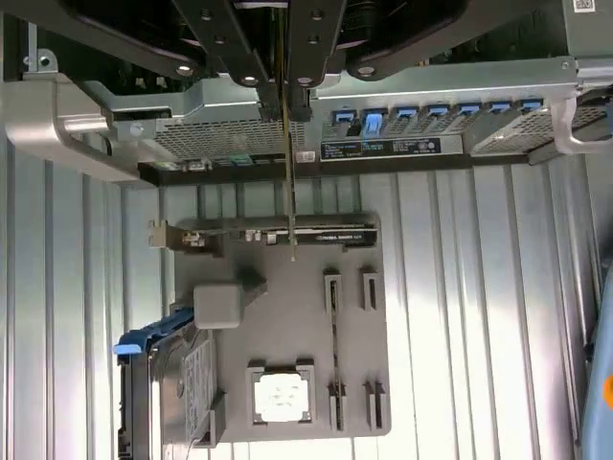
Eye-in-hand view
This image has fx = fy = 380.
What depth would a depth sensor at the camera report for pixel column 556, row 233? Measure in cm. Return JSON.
{"estimate_cm": 38.4}
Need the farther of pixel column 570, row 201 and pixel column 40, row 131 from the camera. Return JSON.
{"estimate": "pixel column 570, row 201"}
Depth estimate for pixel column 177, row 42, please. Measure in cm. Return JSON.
{"estimate_cm": 9.5}
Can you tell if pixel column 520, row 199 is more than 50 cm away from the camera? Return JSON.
{"estimate": false}
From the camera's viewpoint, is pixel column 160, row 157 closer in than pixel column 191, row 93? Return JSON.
{"estimate": false}
